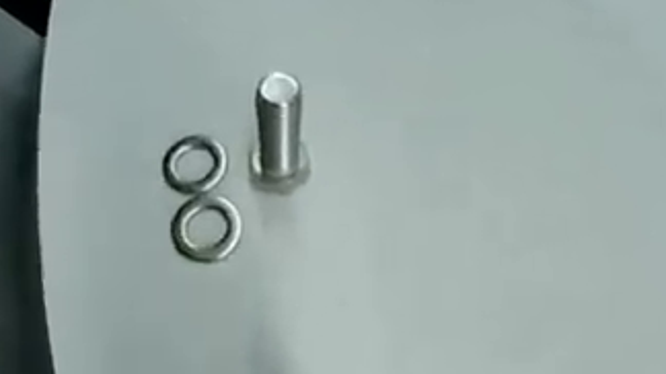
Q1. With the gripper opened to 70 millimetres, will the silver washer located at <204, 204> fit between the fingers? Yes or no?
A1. Yes

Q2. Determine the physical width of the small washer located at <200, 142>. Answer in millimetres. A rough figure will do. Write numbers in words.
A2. Thirty-six millimetres

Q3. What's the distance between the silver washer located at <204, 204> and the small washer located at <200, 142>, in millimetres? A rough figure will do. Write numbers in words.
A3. Thirty-nine millimetres

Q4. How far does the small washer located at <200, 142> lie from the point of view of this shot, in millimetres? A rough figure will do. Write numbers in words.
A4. Two hundred thirty-eight millimetres

